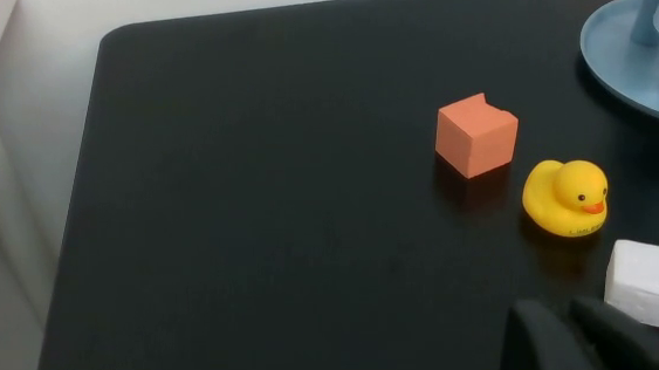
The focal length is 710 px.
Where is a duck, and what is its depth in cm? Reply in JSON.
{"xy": [565, 196], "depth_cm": 42.3}
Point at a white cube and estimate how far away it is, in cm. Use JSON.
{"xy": [635, 281], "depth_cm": 37.3}
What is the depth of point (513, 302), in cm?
39.8
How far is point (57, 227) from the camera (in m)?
0.86
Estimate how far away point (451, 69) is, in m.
0.58
